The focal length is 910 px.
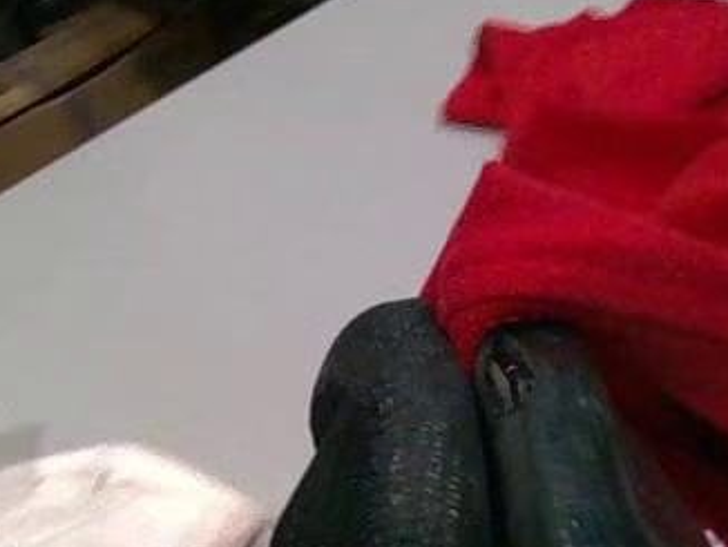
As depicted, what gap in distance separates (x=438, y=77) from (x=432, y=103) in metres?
0.03

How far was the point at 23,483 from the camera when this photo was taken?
34.7cm

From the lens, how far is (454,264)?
8.4 centimetres

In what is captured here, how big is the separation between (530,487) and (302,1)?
742mm

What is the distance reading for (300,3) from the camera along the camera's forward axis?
30.16 inches

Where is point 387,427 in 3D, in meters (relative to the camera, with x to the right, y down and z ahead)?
(0.002, 0.011, 0.067)

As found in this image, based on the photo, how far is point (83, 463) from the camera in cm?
35.1

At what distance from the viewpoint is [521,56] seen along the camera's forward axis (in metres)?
0.47

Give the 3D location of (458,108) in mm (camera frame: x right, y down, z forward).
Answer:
(51, -88, 486)

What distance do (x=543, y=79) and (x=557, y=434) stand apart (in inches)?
15.61

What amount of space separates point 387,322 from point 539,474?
0.02 m

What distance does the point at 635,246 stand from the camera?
81mm

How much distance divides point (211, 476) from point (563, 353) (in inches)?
11.30

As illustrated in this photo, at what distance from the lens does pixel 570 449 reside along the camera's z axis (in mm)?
64

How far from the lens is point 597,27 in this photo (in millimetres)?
458

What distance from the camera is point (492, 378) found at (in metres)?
0.07

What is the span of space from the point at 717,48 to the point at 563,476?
15.51 inches

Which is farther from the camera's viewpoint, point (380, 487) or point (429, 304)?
point (429, 304)

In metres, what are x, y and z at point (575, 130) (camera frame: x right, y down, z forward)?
(0.081, -0.055, 0.349)
